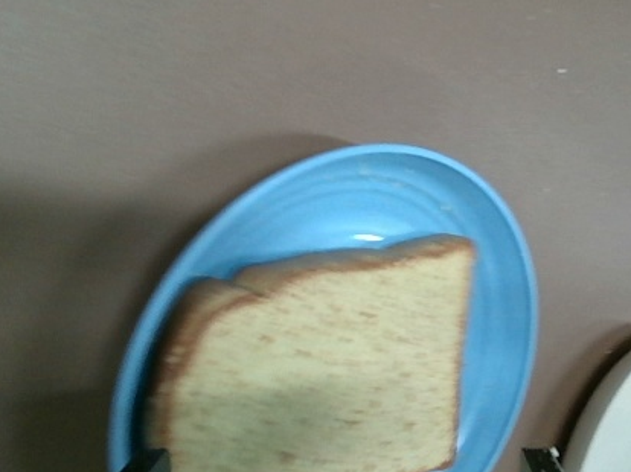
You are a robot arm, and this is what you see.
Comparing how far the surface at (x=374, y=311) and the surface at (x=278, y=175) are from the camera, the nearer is the surface at (x=278, y=175).
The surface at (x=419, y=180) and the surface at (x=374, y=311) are 58 mm apart.
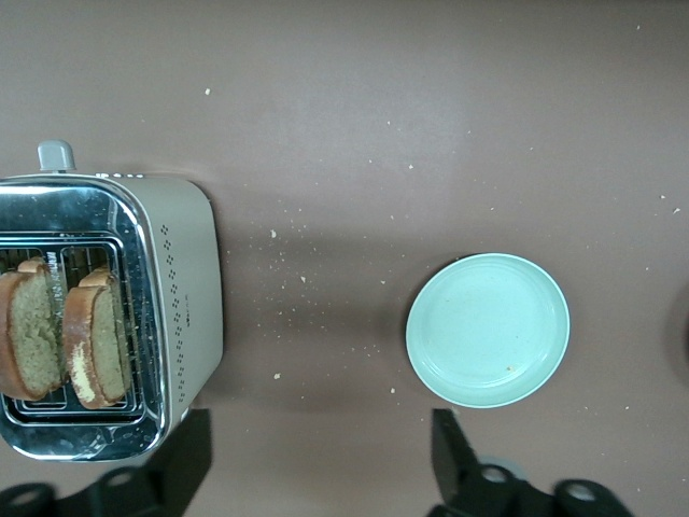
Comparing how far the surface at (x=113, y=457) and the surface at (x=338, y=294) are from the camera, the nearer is the surface at (x=113, y=457).
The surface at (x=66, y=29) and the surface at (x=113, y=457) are 451 mm apart.
